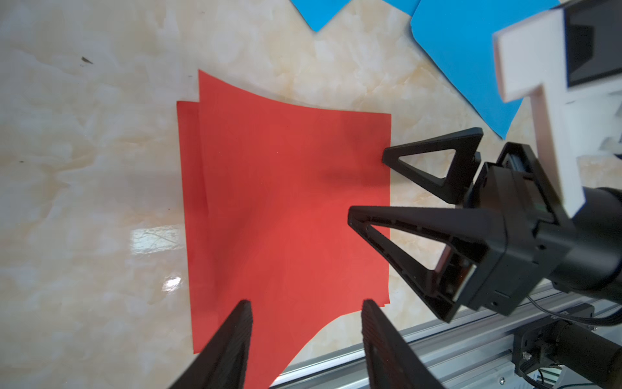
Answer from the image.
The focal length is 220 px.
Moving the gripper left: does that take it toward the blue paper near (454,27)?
No.
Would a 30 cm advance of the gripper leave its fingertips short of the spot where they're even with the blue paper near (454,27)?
No.
